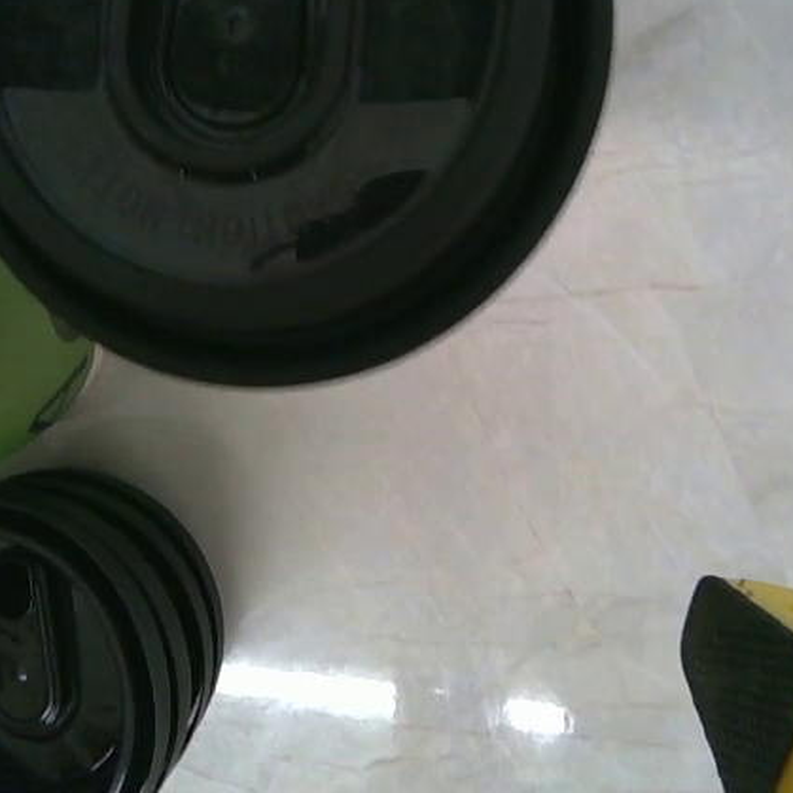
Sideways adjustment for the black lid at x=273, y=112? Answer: Left 7mm
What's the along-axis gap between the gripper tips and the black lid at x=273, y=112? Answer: ~20mm
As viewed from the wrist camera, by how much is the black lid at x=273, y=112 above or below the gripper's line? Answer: Up 58mm
